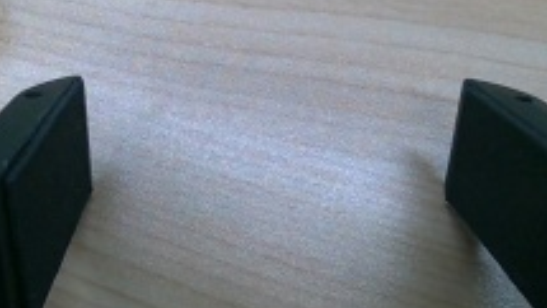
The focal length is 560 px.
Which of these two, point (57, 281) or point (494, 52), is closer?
point (57, 281)

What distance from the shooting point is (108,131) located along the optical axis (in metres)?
0.107

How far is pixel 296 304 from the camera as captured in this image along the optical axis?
97 millimetres

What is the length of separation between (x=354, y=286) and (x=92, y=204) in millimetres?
49

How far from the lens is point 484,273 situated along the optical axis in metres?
0.101

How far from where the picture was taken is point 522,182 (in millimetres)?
77

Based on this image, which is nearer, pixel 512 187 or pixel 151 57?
pixel 512 187

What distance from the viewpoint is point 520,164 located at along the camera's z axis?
0.077 m

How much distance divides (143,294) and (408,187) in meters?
0.052

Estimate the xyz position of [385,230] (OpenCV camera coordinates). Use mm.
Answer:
(20, 13, 103)

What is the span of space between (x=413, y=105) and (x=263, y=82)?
30 millimetres

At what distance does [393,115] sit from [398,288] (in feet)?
0.109

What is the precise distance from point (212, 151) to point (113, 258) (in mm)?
27

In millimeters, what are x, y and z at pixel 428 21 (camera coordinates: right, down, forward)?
(34, -29, 122)

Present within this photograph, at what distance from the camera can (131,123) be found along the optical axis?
0.353ft

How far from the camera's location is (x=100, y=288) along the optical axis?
0.313ft

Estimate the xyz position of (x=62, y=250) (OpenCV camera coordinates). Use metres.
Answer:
(-0.030, 0.014, 0.077)

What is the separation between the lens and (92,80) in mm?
111

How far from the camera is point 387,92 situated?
11.4cm

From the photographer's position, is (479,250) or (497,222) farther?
(479,250)
